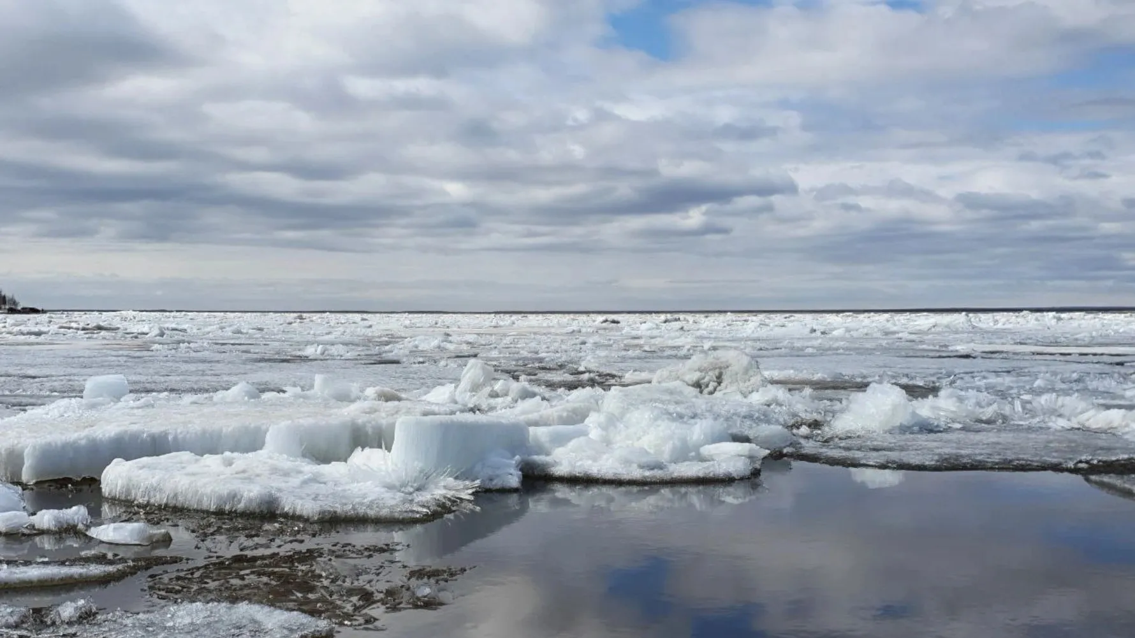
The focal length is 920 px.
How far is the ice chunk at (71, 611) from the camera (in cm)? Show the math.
Edges: (50, 617), (97, 608)
Physical size ≈ 24.5 cm
Size in pixels = √((97 - 50)² + (617 - 608)²) = 48 px
Distance = focal length × physical size / size in pixels = 920 × 24.5 / 48 = 469.6 cm
